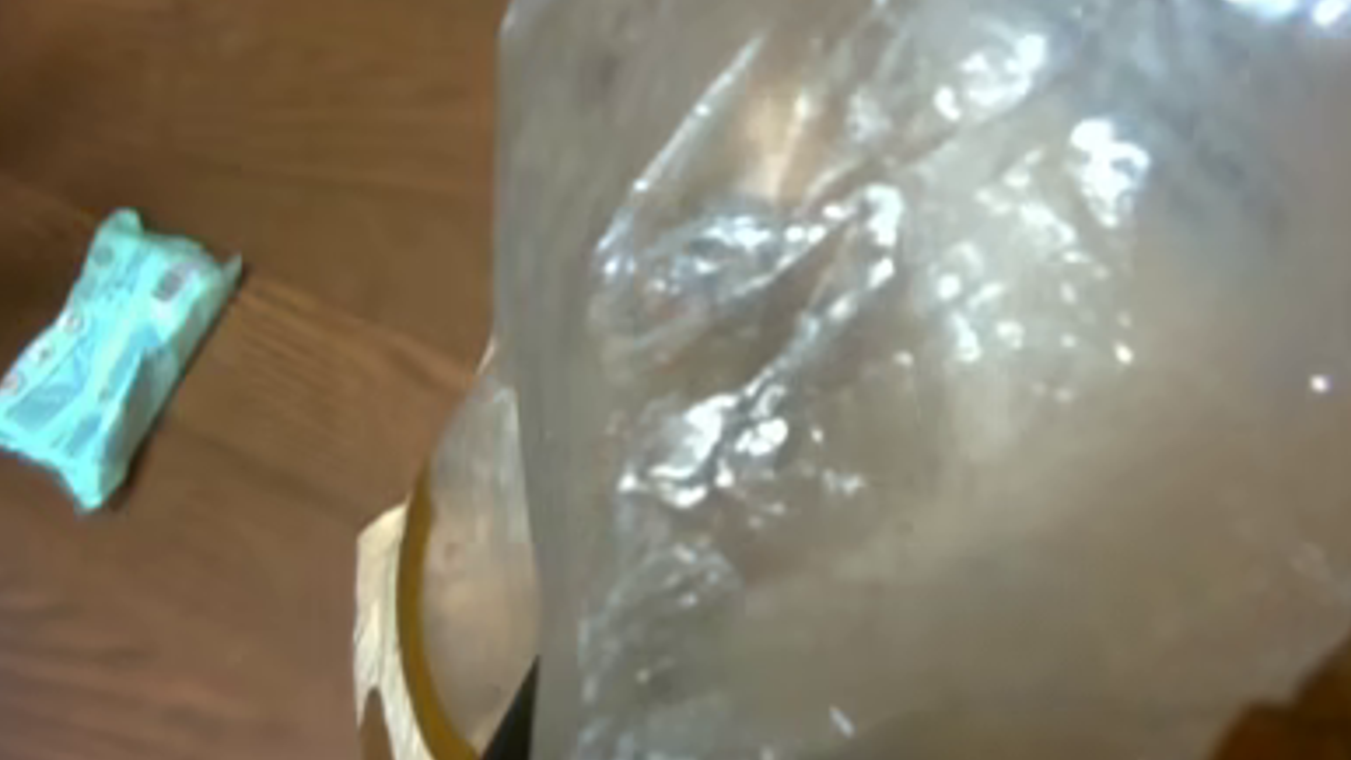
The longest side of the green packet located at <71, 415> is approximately 11.4 centimetres.
